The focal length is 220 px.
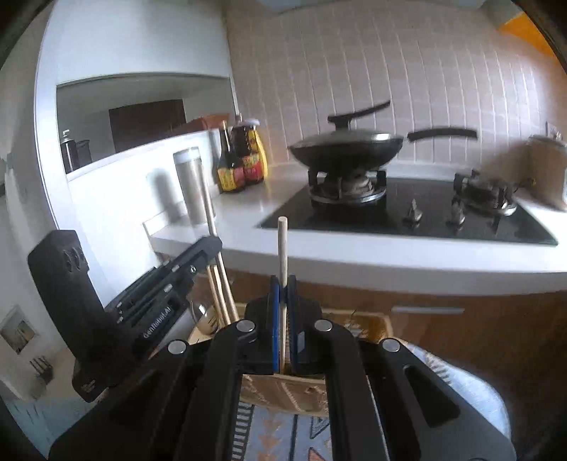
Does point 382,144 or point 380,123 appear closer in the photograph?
point 382,144

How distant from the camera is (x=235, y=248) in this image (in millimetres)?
402

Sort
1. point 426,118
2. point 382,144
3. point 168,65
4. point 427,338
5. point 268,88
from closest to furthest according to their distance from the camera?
point 427,338 → point 382,144 → point 168,65 → point 426,118 → point 268,88

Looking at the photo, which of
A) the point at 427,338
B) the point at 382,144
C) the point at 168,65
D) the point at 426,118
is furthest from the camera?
the point at 426,118

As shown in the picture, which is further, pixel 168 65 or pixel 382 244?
pixel 168 65

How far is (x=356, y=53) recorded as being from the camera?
22.05 inches

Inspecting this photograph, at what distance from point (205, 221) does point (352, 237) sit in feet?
1.17

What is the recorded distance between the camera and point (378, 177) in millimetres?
523

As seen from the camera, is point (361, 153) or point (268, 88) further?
point (268, 88)

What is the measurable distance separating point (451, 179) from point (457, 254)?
48.3 centimetres

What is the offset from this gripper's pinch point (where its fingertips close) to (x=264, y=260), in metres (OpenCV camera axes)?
(-0.030, 0.013, 0.245)

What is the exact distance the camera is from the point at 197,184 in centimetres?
48.9

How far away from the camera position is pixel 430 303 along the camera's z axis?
0.28 m

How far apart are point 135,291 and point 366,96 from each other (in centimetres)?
83.9

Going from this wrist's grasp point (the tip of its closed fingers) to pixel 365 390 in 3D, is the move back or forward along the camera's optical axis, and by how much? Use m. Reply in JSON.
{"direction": "back", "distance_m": 0.081}

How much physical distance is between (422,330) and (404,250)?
6.67 inches

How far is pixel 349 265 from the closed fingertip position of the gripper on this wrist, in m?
0.20

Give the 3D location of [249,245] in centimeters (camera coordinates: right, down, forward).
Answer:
(-6.0, 2.6, 40.2)

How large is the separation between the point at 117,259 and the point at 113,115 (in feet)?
2.11

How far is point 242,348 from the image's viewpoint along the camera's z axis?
71 mm

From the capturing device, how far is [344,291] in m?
0.34

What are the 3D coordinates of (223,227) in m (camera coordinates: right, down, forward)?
(-0.138, -0.010, 0.502)

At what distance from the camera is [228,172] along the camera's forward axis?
71.8 centimetres

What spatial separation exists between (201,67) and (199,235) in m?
0.66

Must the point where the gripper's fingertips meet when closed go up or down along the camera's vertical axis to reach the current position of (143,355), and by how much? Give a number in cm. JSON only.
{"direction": "down", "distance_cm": 3.5}

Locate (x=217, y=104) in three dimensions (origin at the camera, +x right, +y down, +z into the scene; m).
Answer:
(-0.296, -0.580, 0.853)

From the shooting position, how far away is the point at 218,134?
2.524 ft
